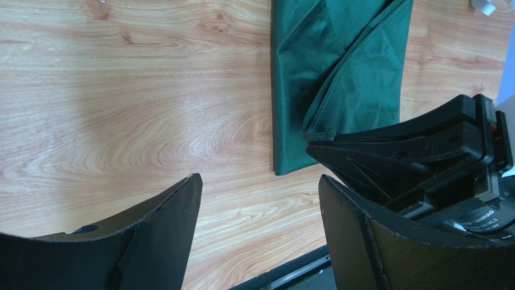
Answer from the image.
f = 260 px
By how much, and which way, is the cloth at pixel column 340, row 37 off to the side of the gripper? right 3.6 inches
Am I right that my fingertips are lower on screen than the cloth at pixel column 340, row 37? yes
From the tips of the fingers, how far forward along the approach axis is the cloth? 8.3 inches
